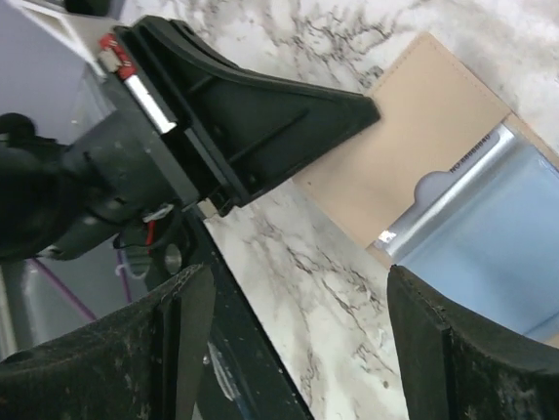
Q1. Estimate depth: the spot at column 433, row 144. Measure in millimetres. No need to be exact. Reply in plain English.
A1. The spot at column 433, row 144 sits 210 mm from the camera.

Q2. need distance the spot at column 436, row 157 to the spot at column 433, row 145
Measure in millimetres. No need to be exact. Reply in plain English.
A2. Straight-line distance, the spot at column 436, row 157 to the spot at column 433, row 145: 7 mm.

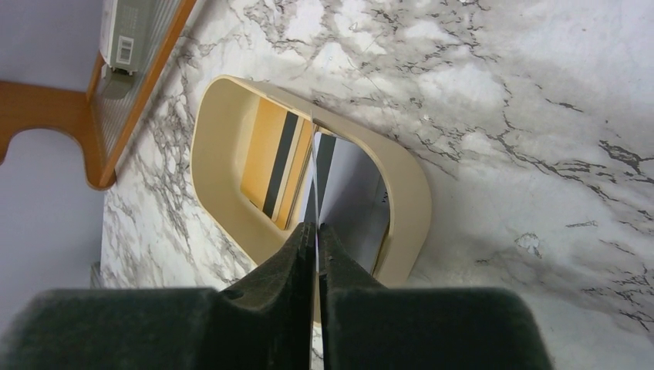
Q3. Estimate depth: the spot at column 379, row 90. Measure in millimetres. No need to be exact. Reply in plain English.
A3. The spot at column 379, row 90 sits 192 mm from the camera.

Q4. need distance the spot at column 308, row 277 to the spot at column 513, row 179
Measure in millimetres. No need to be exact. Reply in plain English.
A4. Straight-line distance, the spot at column 308, row 277 to the spot at column 513, row 179: 108 mm.

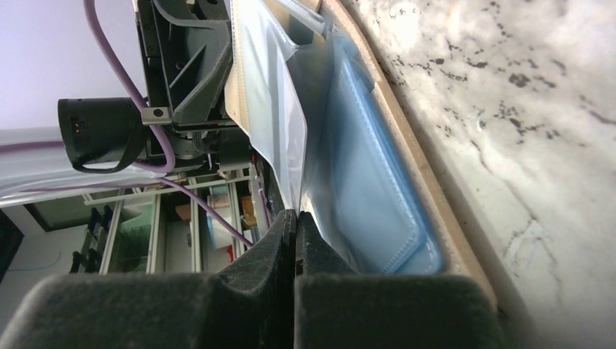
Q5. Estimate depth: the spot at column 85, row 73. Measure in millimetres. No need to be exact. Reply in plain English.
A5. The spot at column 85, row 73 sits 627 mm from the camera.

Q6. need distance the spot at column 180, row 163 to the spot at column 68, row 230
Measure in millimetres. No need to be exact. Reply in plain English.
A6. Straight-line distance, the spot at column 180, row 163 to the spot at column 68, row 230: 3090 mm.

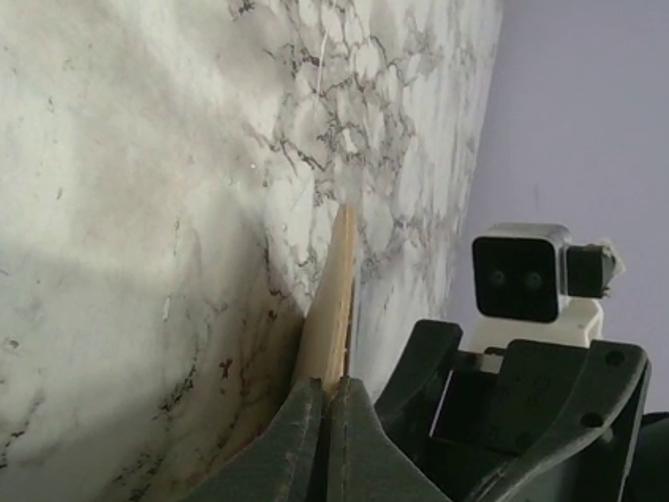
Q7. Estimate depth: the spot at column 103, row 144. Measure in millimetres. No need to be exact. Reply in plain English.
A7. The spot at column 103, row 144 sits 110 mm from the camera.

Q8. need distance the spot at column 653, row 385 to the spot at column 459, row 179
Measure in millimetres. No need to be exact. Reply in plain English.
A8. Straight-line distance, the spot at column 653, row 385 to the spot at column 459, row 179: 318 mm.

